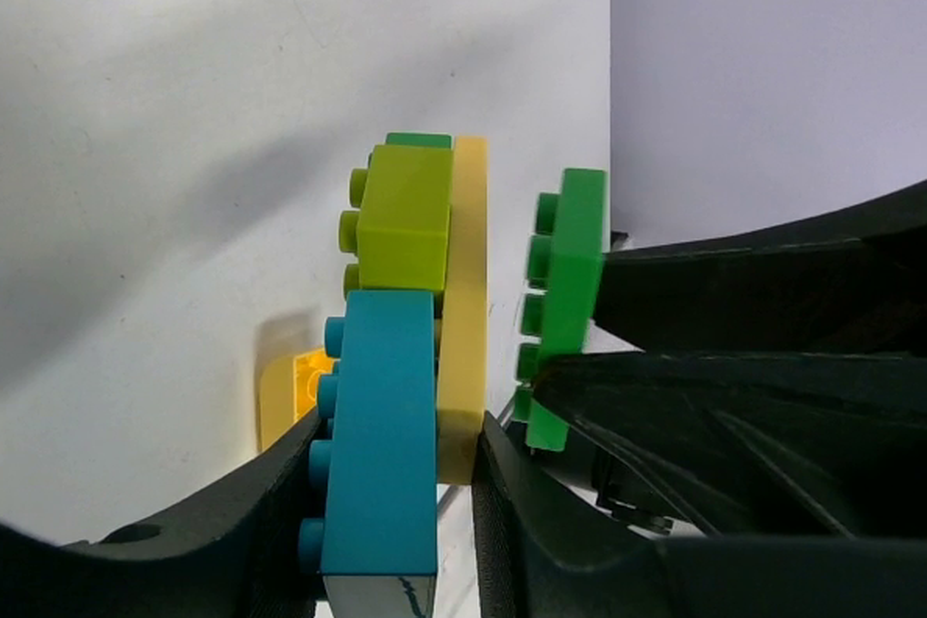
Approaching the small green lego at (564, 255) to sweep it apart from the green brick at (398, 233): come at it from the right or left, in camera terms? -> left
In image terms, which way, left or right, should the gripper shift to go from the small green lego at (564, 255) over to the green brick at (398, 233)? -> left
